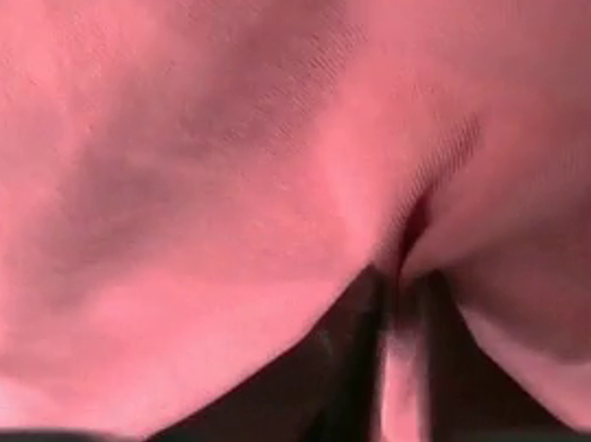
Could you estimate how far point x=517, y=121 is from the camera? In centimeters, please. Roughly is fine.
12
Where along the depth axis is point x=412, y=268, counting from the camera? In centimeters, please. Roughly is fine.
14
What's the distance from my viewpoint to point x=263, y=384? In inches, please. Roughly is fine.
4
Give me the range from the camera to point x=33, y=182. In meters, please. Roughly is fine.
0.14
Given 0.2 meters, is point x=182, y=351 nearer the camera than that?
yes
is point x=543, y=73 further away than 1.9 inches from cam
yes
